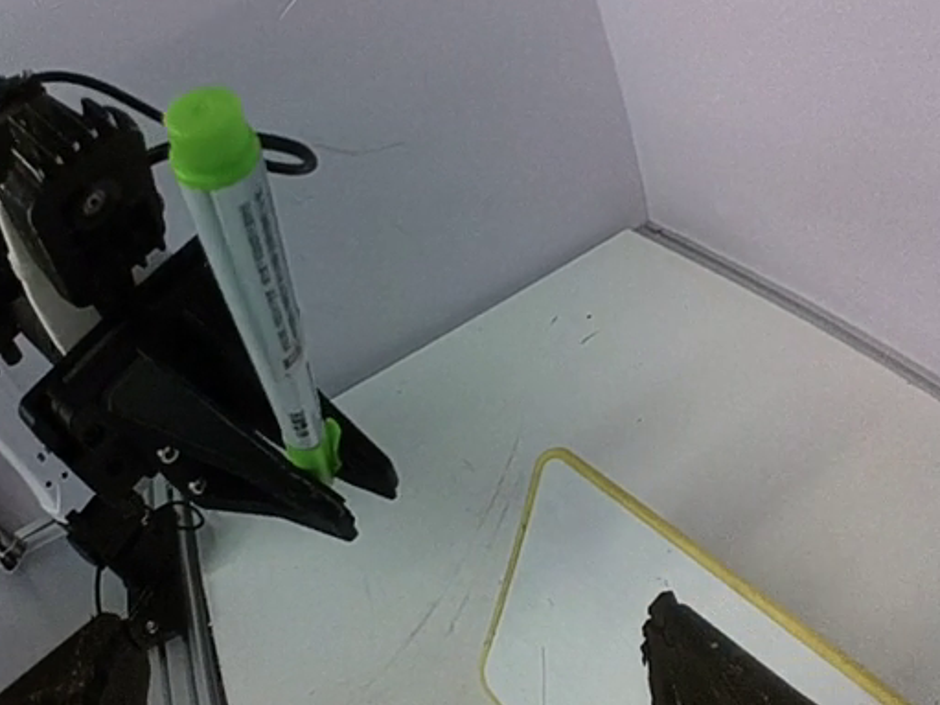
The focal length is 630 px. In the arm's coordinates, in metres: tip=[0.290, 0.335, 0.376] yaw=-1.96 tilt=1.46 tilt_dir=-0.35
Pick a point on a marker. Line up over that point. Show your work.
Marker: at (241, 245)
Where the gripper would land: below the image
Gap right in the image ≈ -0.002 m
Gap up in the image ≈ 0.027 m
Image right, in the arm's axes = (cos(yaw), sin(yaw)) = (cos(-1.96), sin(-1.96)) = (-0.379, -0.925)
Image up, in the arm's axes = (-sin(yaw), cos(yaw)) = (0.925, -0.379)
Move = gap right * image right + gap up * image up = -0.002 * (-0.379, -0.925) + 0.027 * (0.925, -0.379) = (0.026, -0.008) m
Goal = tip + move = (0.290, 0.335) + (0.026, -0.008) = (0.316, 0.327) m
Distance to move = sqrt(0.026^2 + (-0.008)^2) = 0.027 m
Lined up before moving (within 0.02 m)? 0.027 >= 0.02, so no
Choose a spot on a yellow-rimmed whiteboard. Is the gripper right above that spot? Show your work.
Yellow-rimmed whiteboard: at (593, 558)
Where the gripper would land: below the image
Gap right in the image ≈ 0.039 m
Gap up in the image ≈ 0.152 m
Image right, in the arm's axes = (cos(yaw), sin(yaw)) = (cos(-1.96), sin(-1.96)) = (-0.379, -0.925)
Image up, in the arm's axes = (-sin(yaw), cos(yaw)) = (0.925, -0.379)
Move = gap right * image right + gap up * image up = 0.039 * (-0.379, -0.925) + 0.152 * (0.925, -0.379) = (0.126, -0.094) m
Goal = tip + move = (0.290, 0.335) + (0.126, -0.094) = (0.416, 0.241) m
Distance to move = sqrt(0.126^2 + (-0.094)^2) = 0.157 m
Lined up (within 0.02 m)? 0.157 >= 0.02, so no
